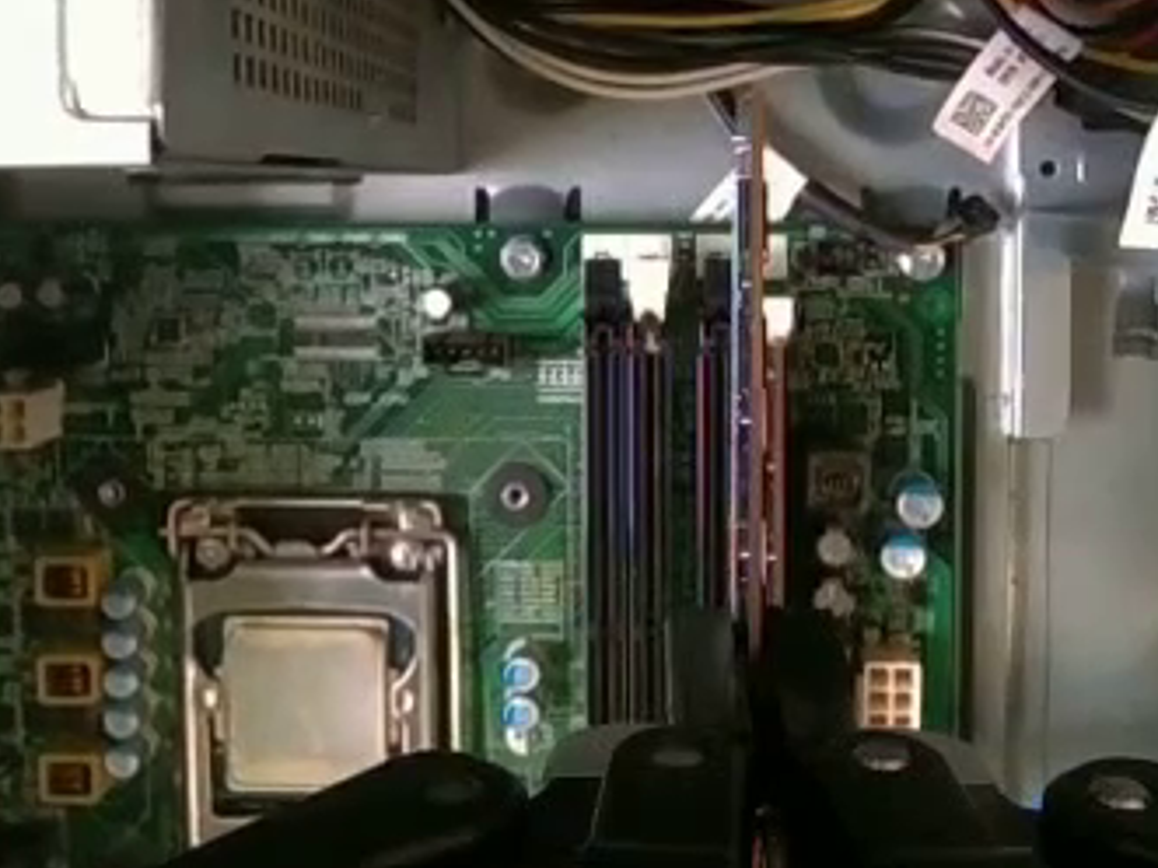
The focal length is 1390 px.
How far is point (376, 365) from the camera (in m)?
0.254
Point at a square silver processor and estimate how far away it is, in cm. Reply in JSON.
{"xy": [302, 677], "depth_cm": 25.2}
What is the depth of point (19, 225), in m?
0.255
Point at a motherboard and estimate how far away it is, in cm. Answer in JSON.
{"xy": [47, 551], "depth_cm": 25.2}
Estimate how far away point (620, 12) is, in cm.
24.5
